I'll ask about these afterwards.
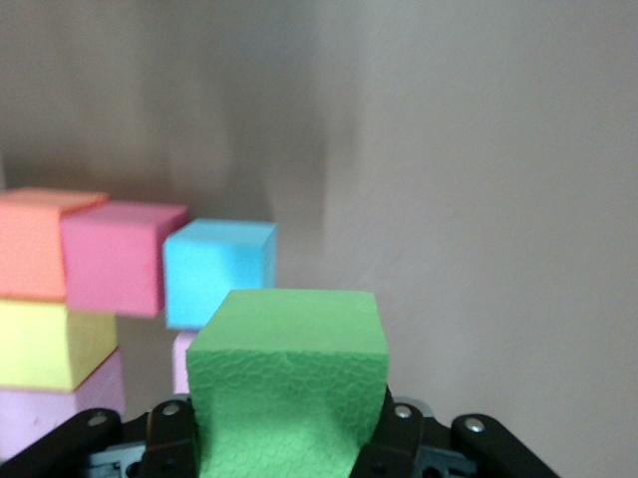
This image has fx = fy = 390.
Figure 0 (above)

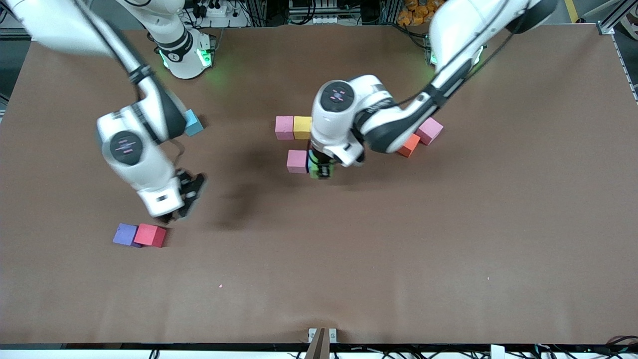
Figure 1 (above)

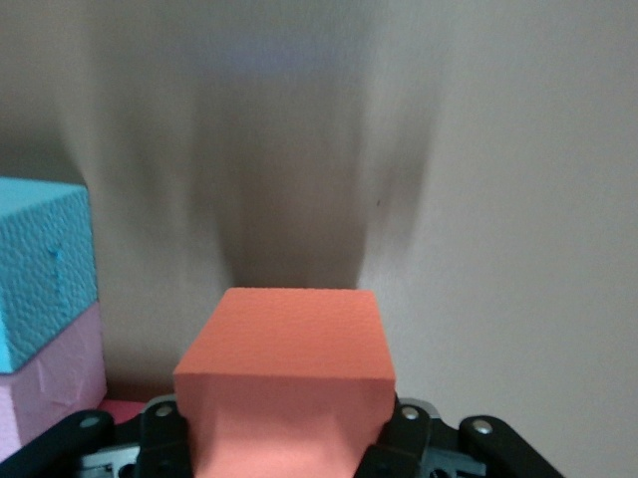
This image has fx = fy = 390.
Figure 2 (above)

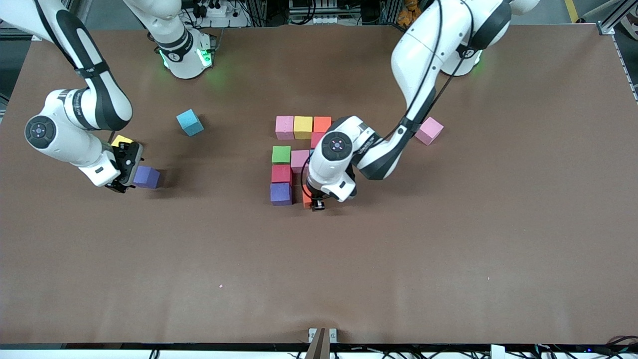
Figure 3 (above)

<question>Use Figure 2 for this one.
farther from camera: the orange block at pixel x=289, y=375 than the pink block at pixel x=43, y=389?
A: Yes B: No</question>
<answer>B</answer>
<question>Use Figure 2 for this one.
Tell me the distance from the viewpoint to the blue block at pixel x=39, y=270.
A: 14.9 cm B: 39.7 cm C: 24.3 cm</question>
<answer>A</answer>
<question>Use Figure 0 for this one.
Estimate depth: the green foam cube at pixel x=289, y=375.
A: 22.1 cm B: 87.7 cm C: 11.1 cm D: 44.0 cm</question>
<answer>C</answer>
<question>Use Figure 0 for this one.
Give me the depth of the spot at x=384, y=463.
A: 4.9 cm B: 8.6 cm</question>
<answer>B</answer>
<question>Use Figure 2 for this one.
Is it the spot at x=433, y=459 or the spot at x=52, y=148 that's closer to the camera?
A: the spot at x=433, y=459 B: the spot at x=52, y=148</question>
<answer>A</answer>
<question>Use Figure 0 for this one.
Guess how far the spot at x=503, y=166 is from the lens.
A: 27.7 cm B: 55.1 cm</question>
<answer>A</answer>
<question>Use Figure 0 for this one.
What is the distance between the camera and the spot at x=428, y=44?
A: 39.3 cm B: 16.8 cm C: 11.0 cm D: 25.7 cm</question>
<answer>D</answer>
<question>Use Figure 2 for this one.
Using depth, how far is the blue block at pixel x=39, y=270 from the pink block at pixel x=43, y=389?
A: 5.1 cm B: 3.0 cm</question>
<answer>A</answer>
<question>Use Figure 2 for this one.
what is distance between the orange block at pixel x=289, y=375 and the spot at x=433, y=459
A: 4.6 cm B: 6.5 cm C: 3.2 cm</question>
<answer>A</answer>
